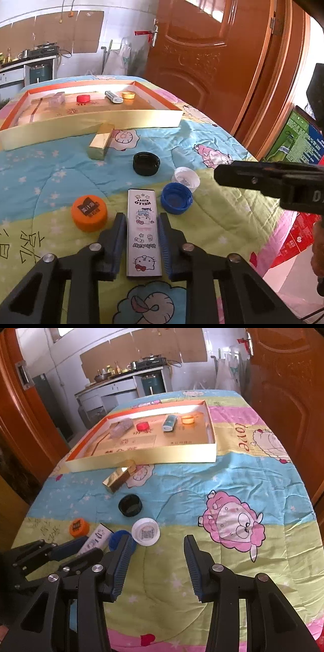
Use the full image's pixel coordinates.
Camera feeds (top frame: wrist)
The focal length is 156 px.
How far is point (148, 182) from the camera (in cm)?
16.4
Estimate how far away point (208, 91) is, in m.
0.599
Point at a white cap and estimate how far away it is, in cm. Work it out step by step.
Location: (186, 177)
Edge pixels: (173, 171), (199, 184)
Span in pixels = sqrt((199 - 173)^2 + (184 - 171)^2) = 29 px
Physical span ≈ 3.1 cm
Distance from the camera = focal length * physical span / span in pixels = 156 * 3.1 / 29 = 16.7 cm
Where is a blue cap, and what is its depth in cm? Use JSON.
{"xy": [176, 198], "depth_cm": 15.0}
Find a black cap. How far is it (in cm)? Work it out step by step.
Location: (146, 163)
Edge pixels: (132, 164), (160, 164)
Span in pixels = 160 - 132 = 28 px
Physical span ≈ 3.1 cm
Distance from the camera = focal length * physical span / span in pixels = 156 * 3.1 / 28 = 17.3 cm
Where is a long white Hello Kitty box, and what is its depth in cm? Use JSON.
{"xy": [143, 228], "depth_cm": 11.8}
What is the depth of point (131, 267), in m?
0.095
